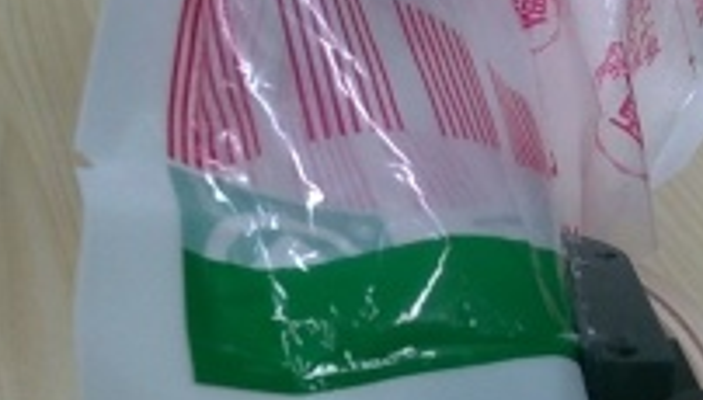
> Estimate the true distance between the spot at pixel (196, 297) and the spot at pixel (200, 387).
About 0.9 centimeters.
> Need depth of the spot at pixel (196, 297) from the camera.
About 7.4 centimeters.
> How much distance separates the camera from the spot at pixel (666, 200)?
About 29.3 centimeters.
